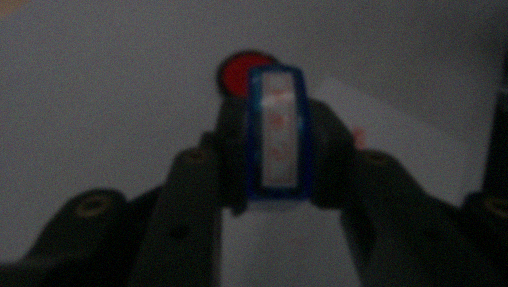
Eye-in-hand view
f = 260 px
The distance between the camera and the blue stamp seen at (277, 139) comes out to 96 mm.
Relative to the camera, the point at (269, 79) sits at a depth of 104 mm.
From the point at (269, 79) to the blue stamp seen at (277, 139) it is 26 mm.
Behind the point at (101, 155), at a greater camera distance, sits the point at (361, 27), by 90 mm.
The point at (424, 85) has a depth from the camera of 272 mm.
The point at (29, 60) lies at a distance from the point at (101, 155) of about 141 mm.
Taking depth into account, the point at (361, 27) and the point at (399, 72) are 75 mm apart.
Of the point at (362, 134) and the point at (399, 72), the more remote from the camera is the point at (399, 72).
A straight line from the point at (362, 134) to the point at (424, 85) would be 100 mm long.
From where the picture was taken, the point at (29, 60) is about 258 mm away.
